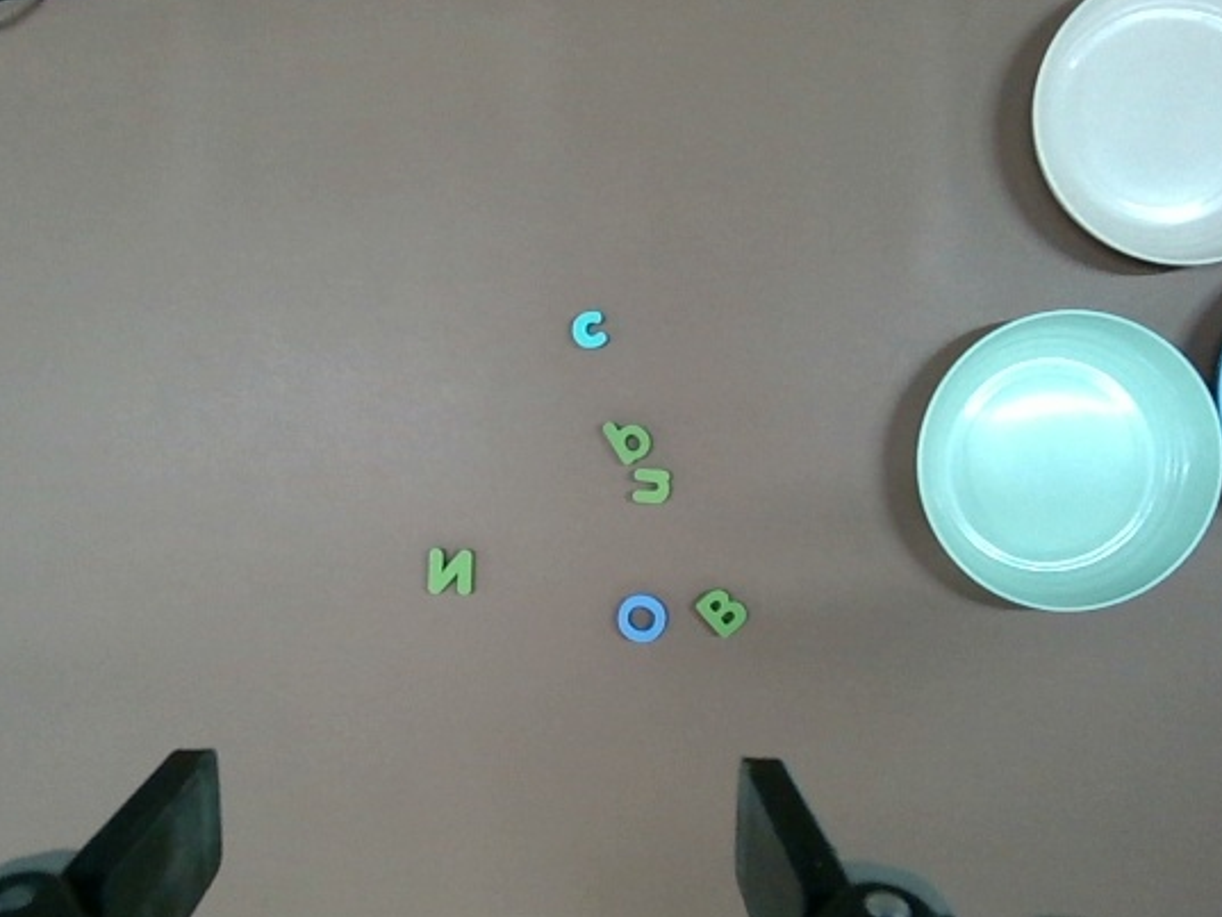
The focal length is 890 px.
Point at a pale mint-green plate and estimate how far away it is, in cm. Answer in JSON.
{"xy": [1070, 451], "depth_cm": 59.6}
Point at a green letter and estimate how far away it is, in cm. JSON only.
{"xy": [444, 572], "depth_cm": 61.9}
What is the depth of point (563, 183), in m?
0.611
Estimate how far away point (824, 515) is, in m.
0.608
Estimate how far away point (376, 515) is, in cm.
62.1
